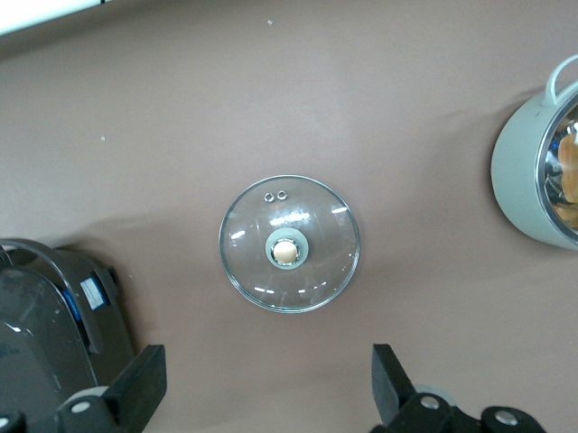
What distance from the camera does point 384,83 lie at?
55.0 centimetres

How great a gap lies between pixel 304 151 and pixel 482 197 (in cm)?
29.9

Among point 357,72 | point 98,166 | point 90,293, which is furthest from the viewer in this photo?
point 98,166

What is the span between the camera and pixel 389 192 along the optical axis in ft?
1.881

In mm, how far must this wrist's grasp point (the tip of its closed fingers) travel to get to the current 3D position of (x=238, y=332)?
485

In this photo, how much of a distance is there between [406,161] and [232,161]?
285mm

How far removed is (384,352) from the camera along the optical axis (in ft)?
0.453

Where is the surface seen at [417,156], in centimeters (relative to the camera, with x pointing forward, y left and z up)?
(56.2, -20.3, 10.3)

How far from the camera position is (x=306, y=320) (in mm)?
612

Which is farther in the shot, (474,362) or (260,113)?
(474,362)

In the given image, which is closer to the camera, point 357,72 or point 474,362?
point 357,72

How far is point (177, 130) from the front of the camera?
578 mm

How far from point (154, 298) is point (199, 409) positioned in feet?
0.749

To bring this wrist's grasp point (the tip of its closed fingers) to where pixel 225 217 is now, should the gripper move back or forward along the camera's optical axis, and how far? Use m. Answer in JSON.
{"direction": "forward", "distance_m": 0.429}

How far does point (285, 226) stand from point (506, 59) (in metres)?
0.430

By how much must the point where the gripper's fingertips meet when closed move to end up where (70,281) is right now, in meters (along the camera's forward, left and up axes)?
(0.313, 0.293, -0.022)

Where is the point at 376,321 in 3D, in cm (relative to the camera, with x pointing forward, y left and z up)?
(60.5, -14.6, -17.5)

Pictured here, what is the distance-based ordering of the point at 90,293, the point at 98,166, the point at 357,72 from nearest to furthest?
1. the point at 90,293
2. the point at 357,72
3. the point at 98,166

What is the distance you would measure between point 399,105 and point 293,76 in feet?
0.575

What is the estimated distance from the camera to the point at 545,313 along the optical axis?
58.5 centimetres

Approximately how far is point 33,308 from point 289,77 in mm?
495

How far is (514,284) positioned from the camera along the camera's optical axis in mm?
582

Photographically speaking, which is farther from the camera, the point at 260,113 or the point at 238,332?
the point at 238,332

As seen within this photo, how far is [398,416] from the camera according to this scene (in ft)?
0.331

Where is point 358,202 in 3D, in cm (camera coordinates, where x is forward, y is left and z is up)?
(57.9, -11.1, 3.0)

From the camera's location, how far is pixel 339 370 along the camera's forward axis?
62.0 cm

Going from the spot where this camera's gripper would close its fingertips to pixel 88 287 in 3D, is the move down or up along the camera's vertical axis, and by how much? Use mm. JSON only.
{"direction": "down", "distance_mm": 37}
